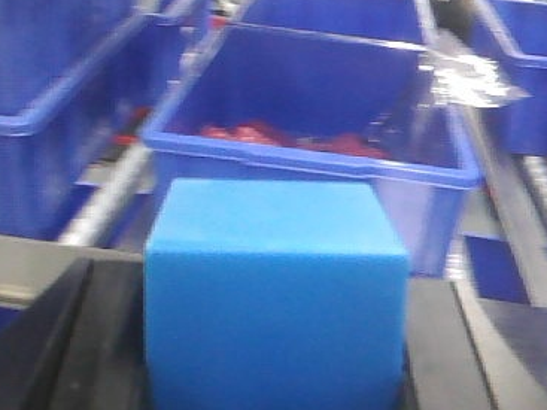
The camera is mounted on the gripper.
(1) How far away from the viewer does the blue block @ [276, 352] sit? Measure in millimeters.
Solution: Around 101 millimeters.
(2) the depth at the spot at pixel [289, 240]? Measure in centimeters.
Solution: Around 9.6 centimeters.
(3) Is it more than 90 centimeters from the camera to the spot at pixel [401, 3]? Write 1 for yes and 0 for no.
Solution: 1
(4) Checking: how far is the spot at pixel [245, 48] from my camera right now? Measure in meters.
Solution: Around 1.213 meters.
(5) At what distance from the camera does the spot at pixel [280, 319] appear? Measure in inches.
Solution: Around 3.9 inches.
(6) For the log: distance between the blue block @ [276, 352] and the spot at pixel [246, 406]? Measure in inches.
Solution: Around 0.4 inches.
